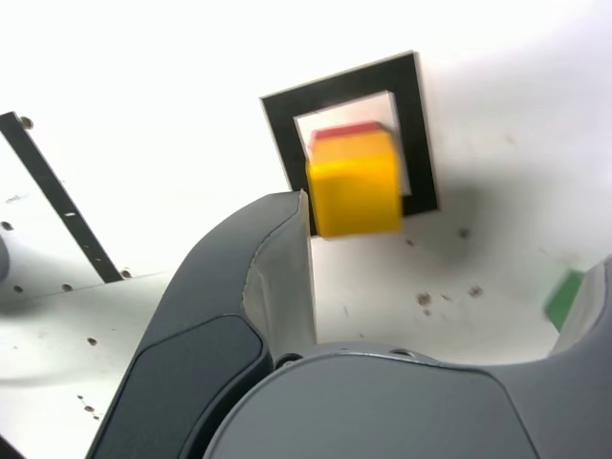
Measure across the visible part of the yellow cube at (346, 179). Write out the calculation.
Physical size ≈ 4.1 cm
Edge pixels: (309, 183), (399, 175)
Size in pixels = sqrt((399 - 309)^2 + (183 - 175)^2) = 90 px
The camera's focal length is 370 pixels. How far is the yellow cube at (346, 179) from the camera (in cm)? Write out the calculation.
Depth = focal length * physical size / size in pixels = 370 * 4.1 / 90 = 16.9 cm
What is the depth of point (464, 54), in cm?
21.3
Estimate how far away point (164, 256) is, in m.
0.306
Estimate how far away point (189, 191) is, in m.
0.274
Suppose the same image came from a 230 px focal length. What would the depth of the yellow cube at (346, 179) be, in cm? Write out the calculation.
Depth = focal length * physical size / size in pixels = 230 * 4.1 / 90 = 10.5 cm
